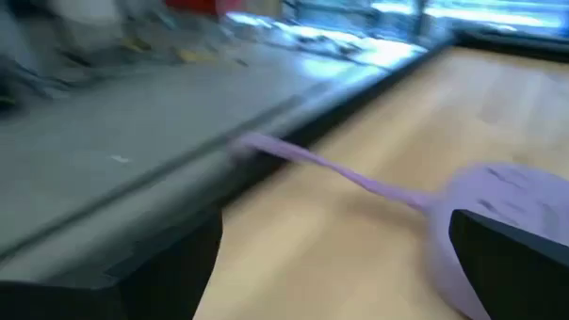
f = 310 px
Along the gripper's axis, how far is the hub near 513,202 ahead of the jaws?
Answer:
6.9 cm.
If I wanted my jaws lined up with the hub near 513,202, how far would I slide sideways?
Answer:
Right: 11.6 cm.
